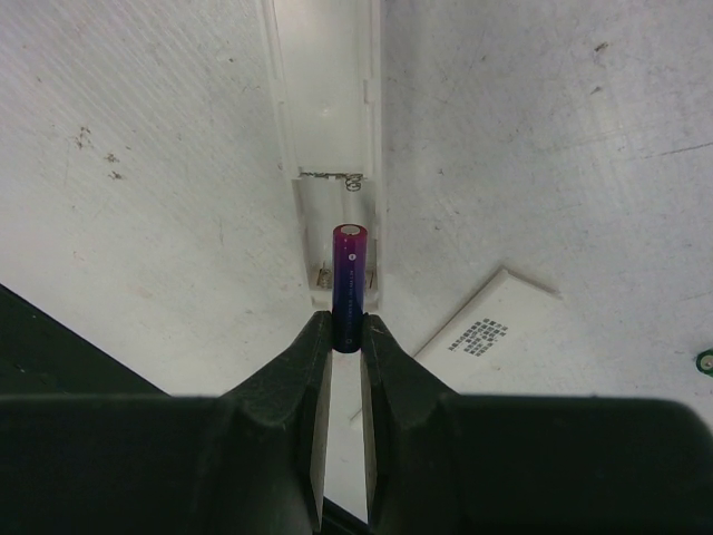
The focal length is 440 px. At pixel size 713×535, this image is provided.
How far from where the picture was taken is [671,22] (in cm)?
10.8

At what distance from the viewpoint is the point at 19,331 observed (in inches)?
9.78

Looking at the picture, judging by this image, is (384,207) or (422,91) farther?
(384,207)

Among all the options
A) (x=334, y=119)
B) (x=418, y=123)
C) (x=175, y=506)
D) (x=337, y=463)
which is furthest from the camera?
(x=337, y=463)

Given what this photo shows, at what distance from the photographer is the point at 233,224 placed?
173 mm

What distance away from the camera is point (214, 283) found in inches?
7.81

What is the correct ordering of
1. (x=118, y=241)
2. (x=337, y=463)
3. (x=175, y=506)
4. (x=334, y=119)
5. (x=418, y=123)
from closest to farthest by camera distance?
(x=175, y=506) → (x=334, y=119) → (x=418, y=123) → (x=118, y=241) → (x=337, y=463)

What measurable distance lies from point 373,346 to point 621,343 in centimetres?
13.9

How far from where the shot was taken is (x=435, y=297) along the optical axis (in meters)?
0.185

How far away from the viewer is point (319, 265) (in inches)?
6.25

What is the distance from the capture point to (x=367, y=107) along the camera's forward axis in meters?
0.111

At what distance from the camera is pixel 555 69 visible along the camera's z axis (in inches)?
4.69

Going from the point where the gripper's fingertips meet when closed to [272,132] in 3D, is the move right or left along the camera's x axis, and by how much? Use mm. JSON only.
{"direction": "left", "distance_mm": 24}

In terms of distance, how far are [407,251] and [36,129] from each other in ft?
0.464

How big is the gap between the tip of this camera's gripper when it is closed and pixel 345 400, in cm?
11.8

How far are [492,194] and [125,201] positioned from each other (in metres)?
0.139

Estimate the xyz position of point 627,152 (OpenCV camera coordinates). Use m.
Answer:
(0.083, -0.035, 0.132)

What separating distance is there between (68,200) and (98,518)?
0.182m

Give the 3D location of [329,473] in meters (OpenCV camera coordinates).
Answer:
(-0.019, 0.156, 0.329)

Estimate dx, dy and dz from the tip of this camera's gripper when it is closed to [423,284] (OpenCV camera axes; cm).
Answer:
(3.2, -1.1, 3.2)

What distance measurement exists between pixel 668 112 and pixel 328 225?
0.105 m

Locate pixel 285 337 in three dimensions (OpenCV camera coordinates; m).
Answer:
(-0.034, 0.035, 0.218)

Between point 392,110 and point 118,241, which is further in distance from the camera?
point 118,241

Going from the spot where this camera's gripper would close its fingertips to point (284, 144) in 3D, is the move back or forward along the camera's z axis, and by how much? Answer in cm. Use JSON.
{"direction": "back", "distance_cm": 2.8}

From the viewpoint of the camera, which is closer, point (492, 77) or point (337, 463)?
point (492, 77)

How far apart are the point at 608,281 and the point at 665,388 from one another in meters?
0.083

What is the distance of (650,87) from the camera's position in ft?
0.391
